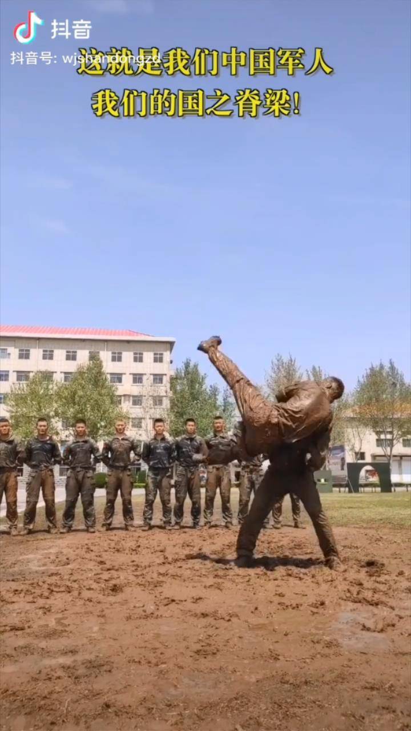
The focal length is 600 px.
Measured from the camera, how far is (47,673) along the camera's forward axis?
4.65 meters

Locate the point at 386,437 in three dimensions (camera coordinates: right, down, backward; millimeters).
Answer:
(17448, 6952, -57688)

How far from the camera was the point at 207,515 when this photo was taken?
13820 millimetres

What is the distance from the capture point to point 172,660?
4.88m

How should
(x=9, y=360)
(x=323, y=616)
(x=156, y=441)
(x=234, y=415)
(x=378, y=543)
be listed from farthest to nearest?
(x=9, y=360)
(x=234, y=415)
(x=156, y=441)
(x=378, y=543)
(x=323, y=616)

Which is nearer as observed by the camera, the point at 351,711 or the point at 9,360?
the point at 351,711

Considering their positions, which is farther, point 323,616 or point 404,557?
point 404,557

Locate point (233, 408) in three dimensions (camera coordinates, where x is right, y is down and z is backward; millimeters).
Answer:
(2384, 3662, -51594)

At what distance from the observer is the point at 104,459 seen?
1324cm

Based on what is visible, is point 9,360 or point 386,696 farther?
point 9,360

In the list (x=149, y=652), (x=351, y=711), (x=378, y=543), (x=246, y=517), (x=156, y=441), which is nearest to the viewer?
(x=351, y=711)

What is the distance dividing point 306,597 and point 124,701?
308 centimetres

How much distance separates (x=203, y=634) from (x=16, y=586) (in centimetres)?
311

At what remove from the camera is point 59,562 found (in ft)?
29.9

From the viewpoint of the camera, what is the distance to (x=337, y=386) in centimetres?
809

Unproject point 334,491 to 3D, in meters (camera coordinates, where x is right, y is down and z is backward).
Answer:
(7.56, 7.42, -35.19)

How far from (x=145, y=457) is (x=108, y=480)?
3.26ft

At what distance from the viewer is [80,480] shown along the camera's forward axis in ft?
42.4

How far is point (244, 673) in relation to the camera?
463 cm

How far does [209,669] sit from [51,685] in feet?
3.95

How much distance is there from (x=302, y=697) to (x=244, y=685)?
0.43 metres

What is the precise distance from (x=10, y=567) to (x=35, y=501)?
437 cm

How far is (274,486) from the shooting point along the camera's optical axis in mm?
8281
